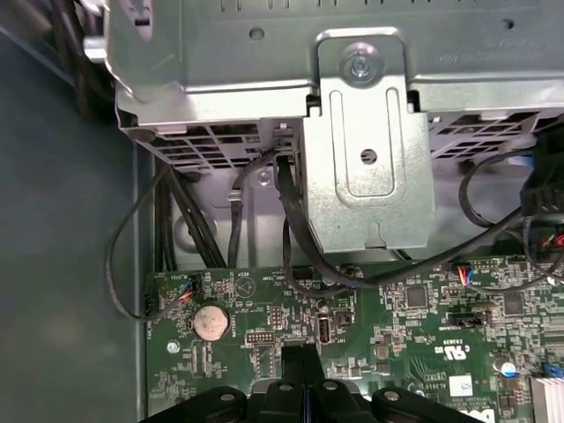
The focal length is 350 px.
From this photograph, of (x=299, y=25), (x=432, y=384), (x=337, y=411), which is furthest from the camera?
(x=432, y=384)

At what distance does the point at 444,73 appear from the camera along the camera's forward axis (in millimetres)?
136

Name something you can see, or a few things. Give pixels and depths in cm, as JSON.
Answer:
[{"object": "coin battery", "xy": [211, 322], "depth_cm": 20.2}, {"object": "metal drive cage", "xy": [366, 150], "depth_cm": 13.4}]

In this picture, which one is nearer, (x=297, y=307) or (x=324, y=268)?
(x=324, y=268)

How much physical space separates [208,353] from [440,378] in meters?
0.14

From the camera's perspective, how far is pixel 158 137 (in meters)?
0.15

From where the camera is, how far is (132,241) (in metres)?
0.20

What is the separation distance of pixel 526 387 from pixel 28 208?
0.883ft

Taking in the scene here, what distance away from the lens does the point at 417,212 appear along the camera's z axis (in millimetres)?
131

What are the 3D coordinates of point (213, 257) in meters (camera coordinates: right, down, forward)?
(-0.042, 0.027, 0.222)

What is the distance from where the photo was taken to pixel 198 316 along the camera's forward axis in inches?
7.99

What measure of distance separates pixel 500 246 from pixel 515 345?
60mm

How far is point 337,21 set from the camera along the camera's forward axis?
0.14m

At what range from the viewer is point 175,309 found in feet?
0.69

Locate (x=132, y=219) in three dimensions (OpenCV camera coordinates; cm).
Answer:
(-8.6, 0.3, 20.2)

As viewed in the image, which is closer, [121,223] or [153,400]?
[121,223]

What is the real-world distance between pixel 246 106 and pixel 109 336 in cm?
13.0

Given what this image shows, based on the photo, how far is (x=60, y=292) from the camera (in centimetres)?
13.7
